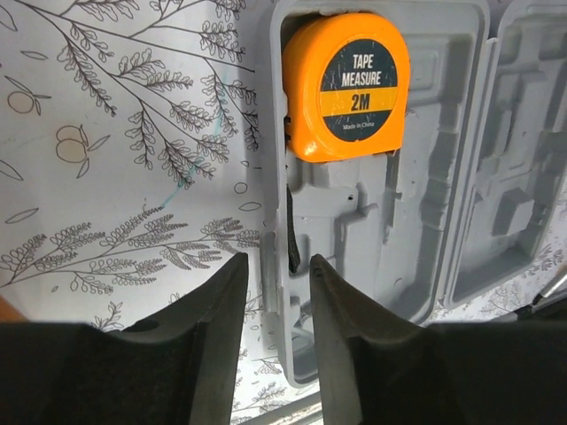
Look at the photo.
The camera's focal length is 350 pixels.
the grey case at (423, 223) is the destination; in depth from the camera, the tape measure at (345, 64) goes farther
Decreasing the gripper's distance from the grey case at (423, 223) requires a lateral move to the right.
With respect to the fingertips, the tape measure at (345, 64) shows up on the right side of the frame.
